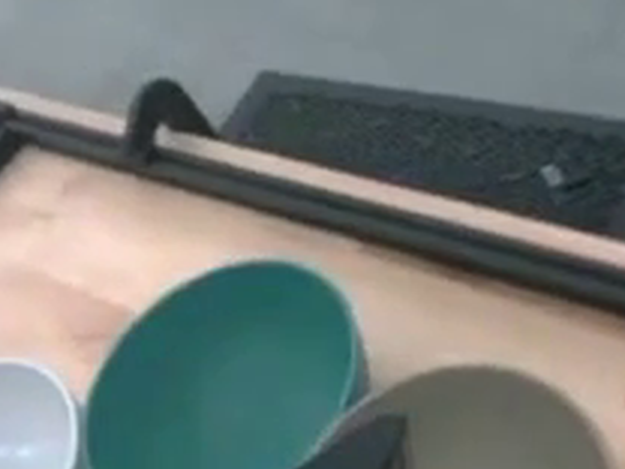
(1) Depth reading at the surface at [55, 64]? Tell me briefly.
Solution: Depth: 2.669 m.
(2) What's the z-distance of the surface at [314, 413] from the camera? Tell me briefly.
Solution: It's roughly 0.535 m from the lens.
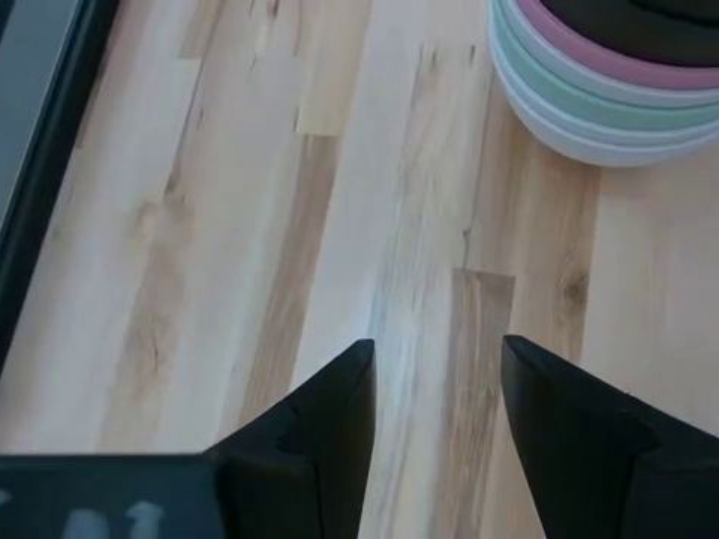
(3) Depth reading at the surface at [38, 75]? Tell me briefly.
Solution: Depth: 0.411 m.
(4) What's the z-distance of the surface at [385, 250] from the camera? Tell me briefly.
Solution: It's roughly 0.323 m from the lens.
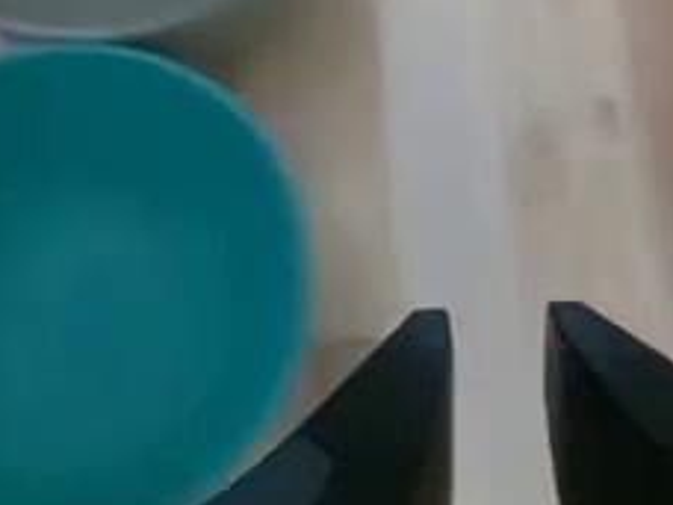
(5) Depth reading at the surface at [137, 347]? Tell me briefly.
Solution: Depth: 0.315 m.
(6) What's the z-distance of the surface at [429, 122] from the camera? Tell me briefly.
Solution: It's roughly 0.342 m from the lens.
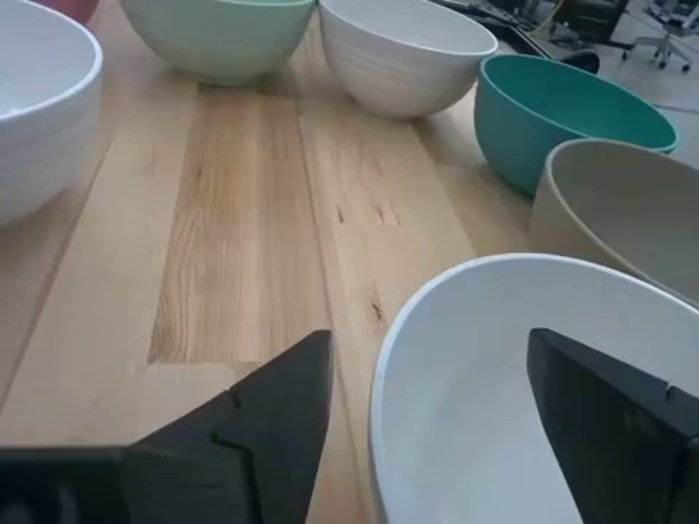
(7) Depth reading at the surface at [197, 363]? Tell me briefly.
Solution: Depth: 0.199 m.
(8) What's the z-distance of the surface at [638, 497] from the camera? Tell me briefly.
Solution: It's roughly 0.065 m from the lens.
